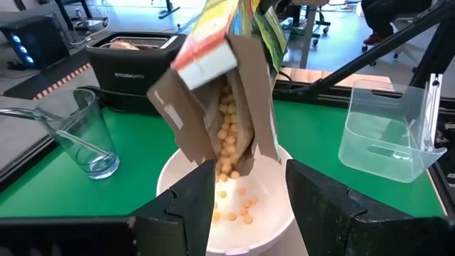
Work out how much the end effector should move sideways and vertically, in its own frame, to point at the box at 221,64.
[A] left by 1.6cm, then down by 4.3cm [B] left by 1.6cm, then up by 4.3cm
[B] left by 1.6cm, then up by 4.3cm
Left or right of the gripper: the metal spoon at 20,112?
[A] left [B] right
[A] left
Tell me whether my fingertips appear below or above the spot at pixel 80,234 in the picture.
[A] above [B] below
[A] above
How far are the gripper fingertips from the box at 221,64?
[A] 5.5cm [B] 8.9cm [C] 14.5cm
[B] 8.9cm
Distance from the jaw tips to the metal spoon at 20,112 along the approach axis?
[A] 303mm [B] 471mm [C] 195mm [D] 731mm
[C] 195mm
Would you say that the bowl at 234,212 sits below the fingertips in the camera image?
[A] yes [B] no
[A] yes
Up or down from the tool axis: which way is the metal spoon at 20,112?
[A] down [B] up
[A] down
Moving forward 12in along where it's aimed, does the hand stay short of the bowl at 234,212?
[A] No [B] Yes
[A] No
